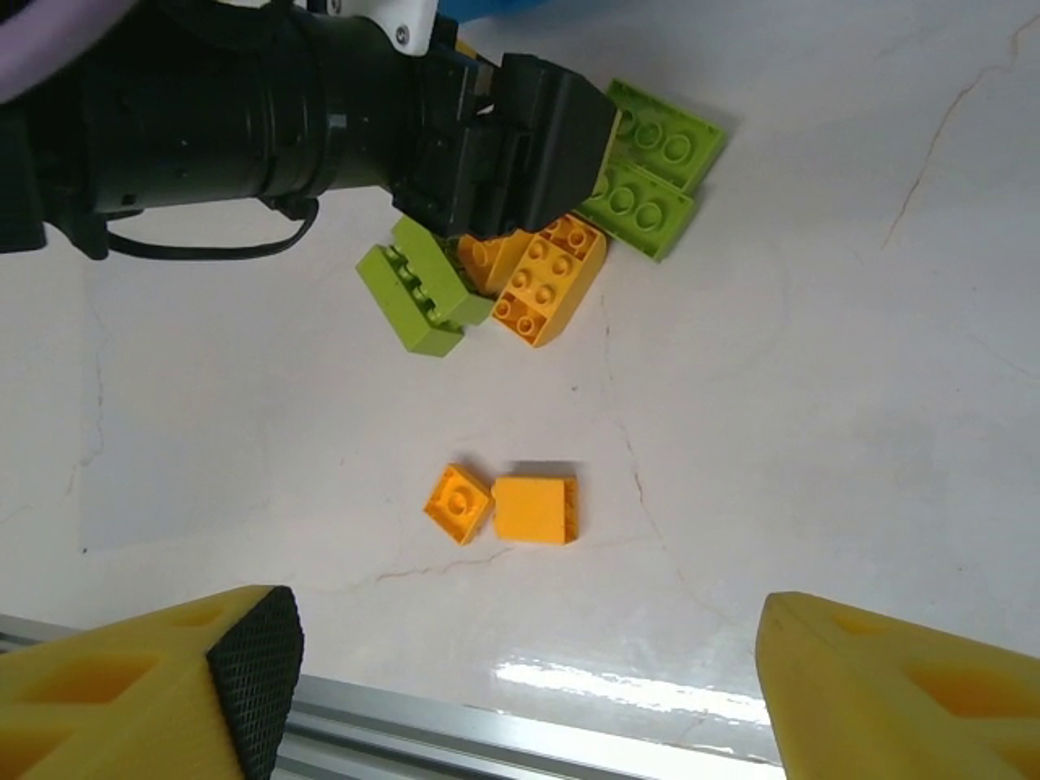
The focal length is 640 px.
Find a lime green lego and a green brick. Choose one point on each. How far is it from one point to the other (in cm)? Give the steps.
Lime green lego: at (424, 332), depth ≈ 33.0 cm
Green brick: at (662, 138), depth ≈ 29.5 cm
Offset across the image ≈ 14.4 cm
Depth offset = 33.0 - 29.5 = 3.5 cm
Distance = sqrt(offset across the image^2 + depth offset^2) = sqrt(14.4^2 + 3.5^2) = 14.8 cm
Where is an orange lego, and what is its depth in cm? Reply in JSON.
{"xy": [460, 502], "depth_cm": 34.1}
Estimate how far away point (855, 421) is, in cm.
25.8
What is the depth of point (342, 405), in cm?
39.8
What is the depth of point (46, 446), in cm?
57.9
